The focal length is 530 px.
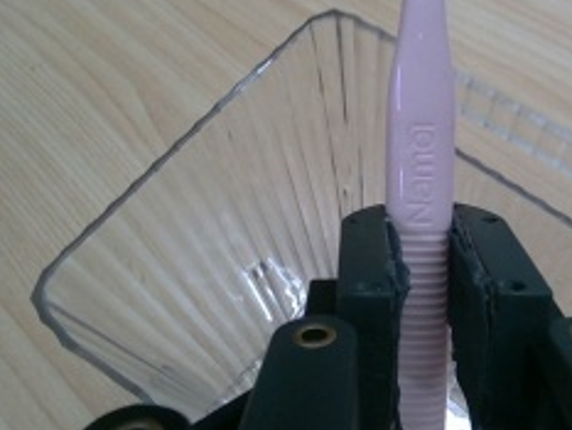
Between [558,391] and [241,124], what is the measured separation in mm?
220

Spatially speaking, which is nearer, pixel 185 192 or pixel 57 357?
pixel 57 357

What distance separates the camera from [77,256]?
0.786 ft

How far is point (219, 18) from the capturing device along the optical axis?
0.309m

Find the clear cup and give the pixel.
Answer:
(222, 244)

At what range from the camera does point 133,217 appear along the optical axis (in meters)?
0.246

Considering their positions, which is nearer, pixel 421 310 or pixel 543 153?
pixel 421 310

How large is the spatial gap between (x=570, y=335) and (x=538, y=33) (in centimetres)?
25.1

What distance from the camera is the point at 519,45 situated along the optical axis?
0.872ft

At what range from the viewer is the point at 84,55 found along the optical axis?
308 millimetres

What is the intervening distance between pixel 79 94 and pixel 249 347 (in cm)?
16.7

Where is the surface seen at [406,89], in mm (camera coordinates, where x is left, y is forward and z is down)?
(-22, 93, -22)

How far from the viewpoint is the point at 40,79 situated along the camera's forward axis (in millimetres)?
302

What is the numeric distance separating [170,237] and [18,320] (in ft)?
0.216

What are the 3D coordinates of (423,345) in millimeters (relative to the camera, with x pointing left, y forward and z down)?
(-26, 99, 25)

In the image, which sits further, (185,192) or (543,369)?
(185,192)

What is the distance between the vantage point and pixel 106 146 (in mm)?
271

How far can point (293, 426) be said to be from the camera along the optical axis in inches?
2.22
